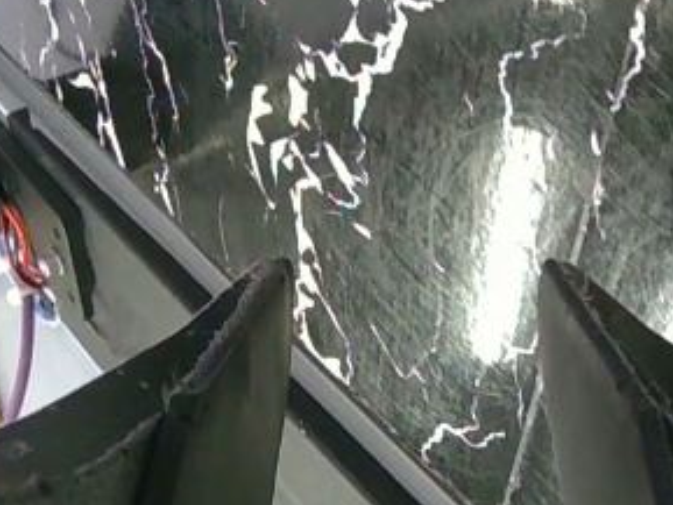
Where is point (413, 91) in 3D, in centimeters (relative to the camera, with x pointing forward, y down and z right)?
(18.6, -3.3, 1.6)

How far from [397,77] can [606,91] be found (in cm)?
5.4

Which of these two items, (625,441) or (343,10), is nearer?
(625,441)

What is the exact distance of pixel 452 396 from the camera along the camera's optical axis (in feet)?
0.746

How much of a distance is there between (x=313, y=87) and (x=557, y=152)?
0.075 m

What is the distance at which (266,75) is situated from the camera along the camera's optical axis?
0.758 ft

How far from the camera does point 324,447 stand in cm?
30.6

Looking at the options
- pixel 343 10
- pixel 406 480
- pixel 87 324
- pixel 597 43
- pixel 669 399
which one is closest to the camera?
pixel 669 399

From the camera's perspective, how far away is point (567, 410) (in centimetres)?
12.5

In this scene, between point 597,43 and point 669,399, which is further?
point 597,43

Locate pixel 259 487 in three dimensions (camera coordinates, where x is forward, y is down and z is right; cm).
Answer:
(12.5, 3.1, -1.0)

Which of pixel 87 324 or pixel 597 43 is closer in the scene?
pixel 597 43

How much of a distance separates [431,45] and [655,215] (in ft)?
0.183

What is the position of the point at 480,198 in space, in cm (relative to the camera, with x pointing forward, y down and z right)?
(18.4, -1.1, 3.0)

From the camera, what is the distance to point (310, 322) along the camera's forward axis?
274 mm

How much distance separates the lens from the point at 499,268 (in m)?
0.190

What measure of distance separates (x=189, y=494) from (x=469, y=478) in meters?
0.161

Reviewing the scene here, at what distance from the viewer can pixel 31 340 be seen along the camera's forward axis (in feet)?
1.778

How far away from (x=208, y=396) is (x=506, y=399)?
0.125 meters

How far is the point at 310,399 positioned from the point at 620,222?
0.170m

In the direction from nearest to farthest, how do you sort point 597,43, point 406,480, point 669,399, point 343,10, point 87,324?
point 669,399 < point 597,43 < point 343,10 < point 406,480 < point 87,324

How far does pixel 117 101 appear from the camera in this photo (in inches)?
12.63

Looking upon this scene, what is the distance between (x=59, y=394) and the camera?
0.593 metres
